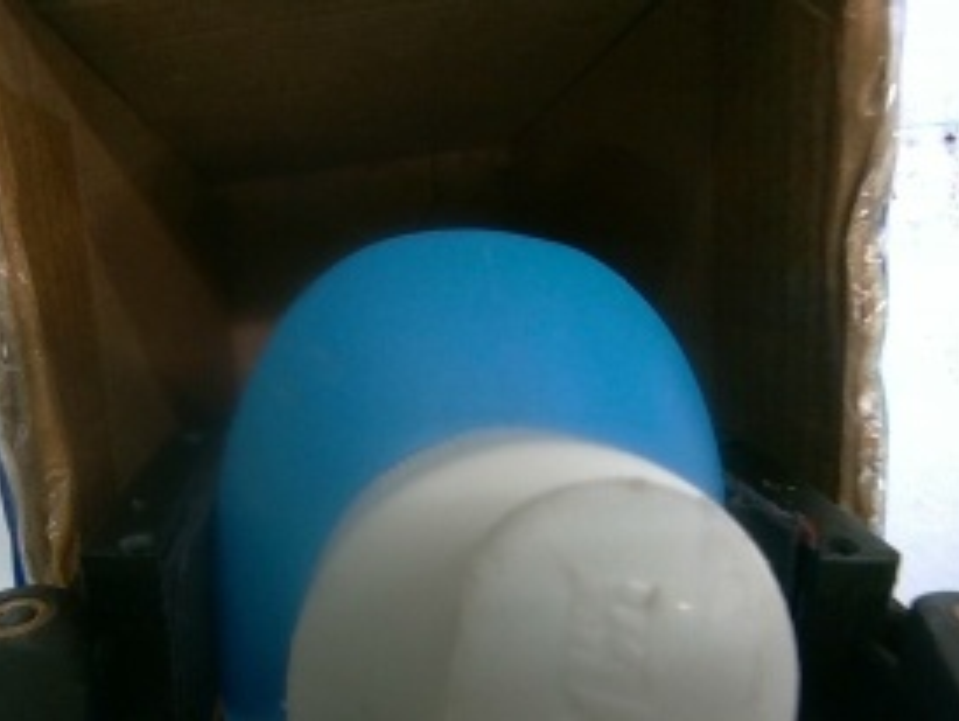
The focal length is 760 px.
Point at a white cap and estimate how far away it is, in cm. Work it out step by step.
Position in the image: (540, 673)
Endpoints: (295, 637), (792, 637)
Apparent size = 792 − 295 = 497 px
Real size ≈ 3.9 cm
Distance from the camera = focal length × real size / apparent size = 760 × 3.9 / 497 = 6.0 cm
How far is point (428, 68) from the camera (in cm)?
14.2
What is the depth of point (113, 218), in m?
0.120
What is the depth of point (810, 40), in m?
0.087
